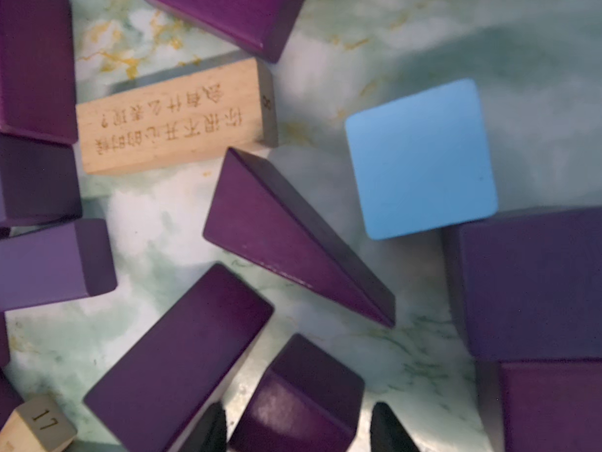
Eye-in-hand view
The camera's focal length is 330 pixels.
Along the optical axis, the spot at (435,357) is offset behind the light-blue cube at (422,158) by 1 in.
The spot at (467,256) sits 3 in from the camera.
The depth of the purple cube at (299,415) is 4 in.
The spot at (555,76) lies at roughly 4 in from the camera.
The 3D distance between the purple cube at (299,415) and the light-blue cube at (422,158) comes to 3 in.
